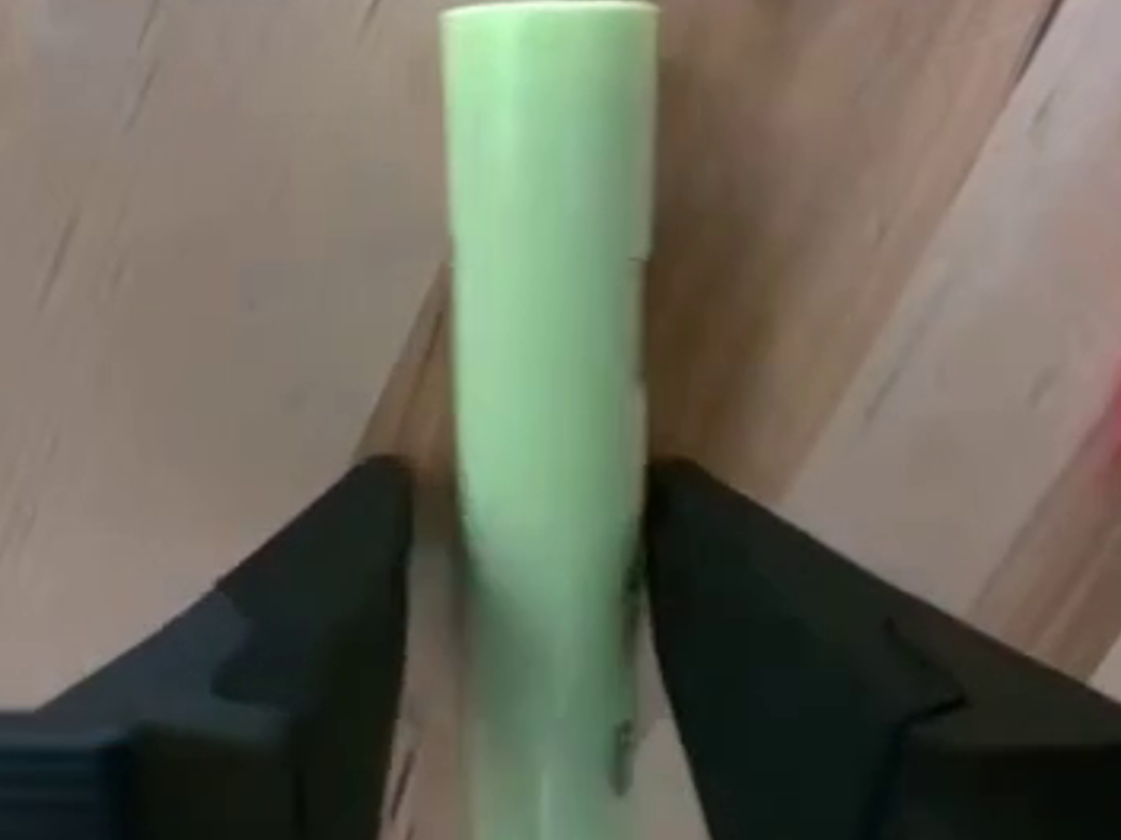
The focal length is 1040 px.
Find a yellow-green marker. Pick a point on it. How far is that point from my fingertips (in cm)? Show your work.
Where the fingertips would meet: at (545, 513), depth ≈ 11.0 cm
Yellow-green marker: at (546, 58), depth ≈ 7.4 cm
Ahead = object depth - fingertip depth = 7.4 - 11.0 = -3.6 cm
Right of the fingertips ≈ -0.3 cm
Down from the fingertips ≈ -3.9 cm
Total distance = √(ahead² + right² + down²) = √((-3.6)² + (-0.3)² + (-3.9)²) = 5.3 cm
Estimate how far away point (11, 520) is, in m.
0.098
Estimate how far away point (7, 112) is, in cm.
8.8
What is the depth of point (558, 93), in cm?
7.5
